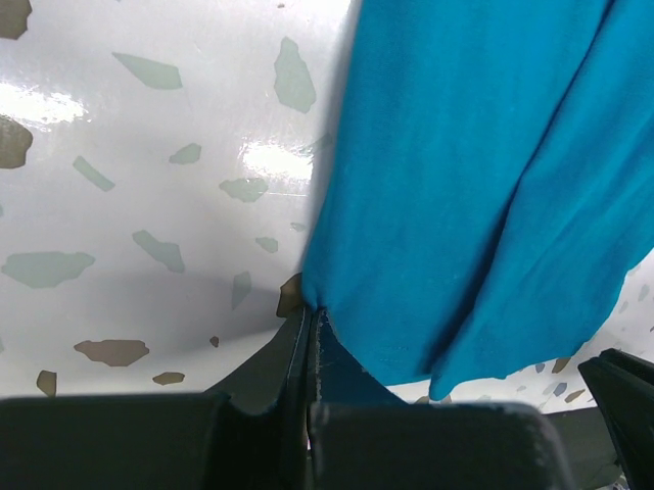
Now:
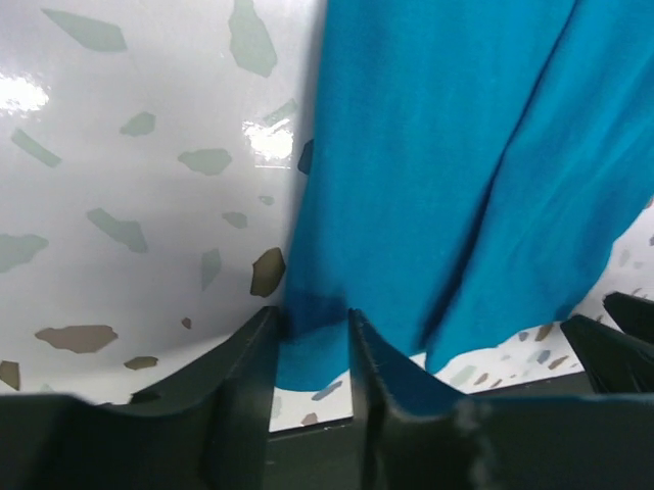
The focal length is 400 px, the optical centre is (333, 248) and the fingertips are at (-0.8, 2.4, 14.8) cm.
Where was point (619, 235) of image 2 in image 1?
[632, 268]
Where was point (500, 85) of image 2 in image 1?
[519, 114]
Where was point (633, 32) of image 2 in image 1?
[650, 69]
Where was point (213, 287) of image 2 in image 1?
[241, 307]
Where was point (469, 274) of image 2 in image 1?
[482, 299]
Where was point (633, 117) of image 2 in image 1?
[648, 152]
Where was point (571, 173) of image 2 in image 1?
[587, 203]
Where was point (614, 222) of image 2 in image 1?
[629, 255]
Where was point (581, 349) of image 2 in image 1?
[596, 388]
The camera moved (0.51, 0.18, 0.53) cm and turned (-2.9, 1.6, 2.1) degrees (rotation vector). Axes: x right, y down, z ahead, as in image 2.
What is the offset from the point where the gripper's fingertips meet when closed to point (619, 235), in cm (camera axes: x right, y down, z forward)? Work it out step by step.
In image 1: (632, 268)
Lens distortion: small
Corrected for the turn = (632, 268) rotated by (2.9, -1.6, -2.1) degrees = (615, 237)
Shift in x = 615 - 619 = -4 px, too small to triangulate
Estimated depth ≈ 21.6 cm
Right of the camera ≈ 15.7 cm
Down from the camera ≈ -0.7 cm
From the fingertips = (right, down, depth) - fingertips = (15.7, -0.7, 21.6) - (-0.8, 2.4, 14.8) = (16.5, -3.1, 6.8) cm
Is that point where the fingertips would close? no
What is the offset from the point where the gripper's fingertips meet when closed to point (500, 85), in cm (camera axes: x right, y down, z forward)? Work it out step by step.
In image 1: (519, 114)
Lens distortion: too large to triangulate
Estimated depth ≈ 13.8 cm
Right of the camera = (x - centre x) · depth / focal length = (500 - 333) · 13.8 / 400 = 5.8 cm
Down from the camera = (y - centre y) · depth / focal length = (85 - 248) · 13.8 / 400 = -5.6 cm
From the fingertips = (right, down, depth) - fingertips = (5.8, -5.6, 13.8) - (-0.8, 2.4, 14.8) = (6.6, -8.0, -1.0) cm
Is that point where the fingertips would close? no
